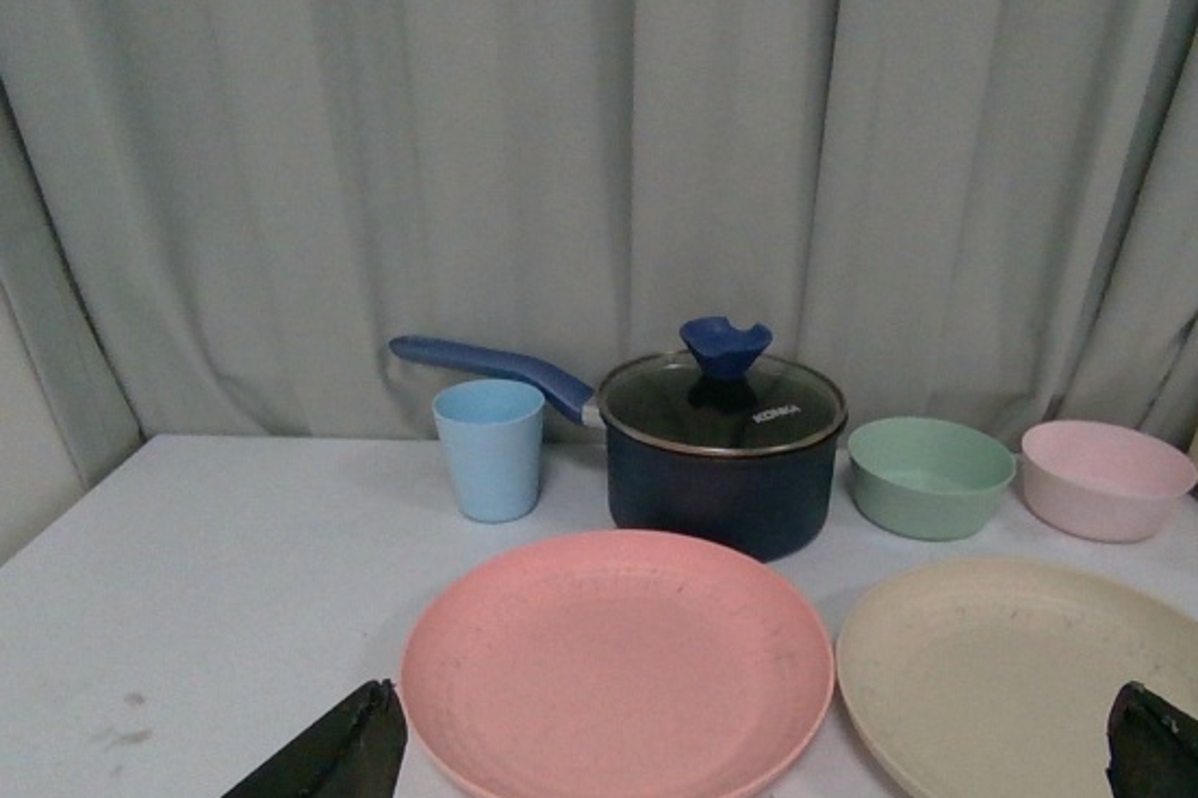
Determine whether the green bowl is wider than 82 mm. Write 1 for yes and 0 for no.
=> 1
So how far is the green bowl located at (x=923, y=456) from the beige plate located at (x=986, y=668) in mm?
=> About 235 mm
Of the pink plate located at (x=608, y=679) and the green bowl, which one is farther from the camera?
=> The green bowl
